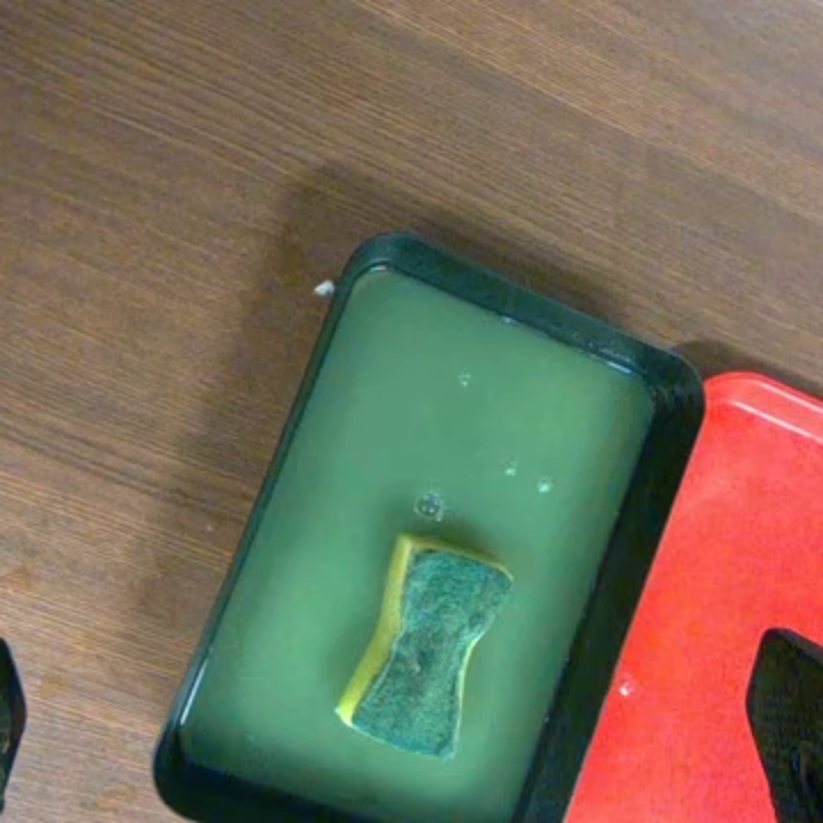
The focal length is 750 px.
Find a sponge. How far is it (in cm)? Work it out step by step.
Pixel: (446, 590)
Edge pixels: (390, 745), (457, 550)
Apparent size = sqrt((457 - 390)^2 + (745 - 550)^2) = 206 px
Physical size: about 9.5 cm
Depth = focal length * physical size / apparent size = 750 * 9.5 / 206 = 34.6 cm
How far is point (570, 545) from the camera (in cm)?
38.3
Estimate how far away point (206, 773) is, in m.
0.34
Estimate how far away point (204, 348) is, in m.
0.36
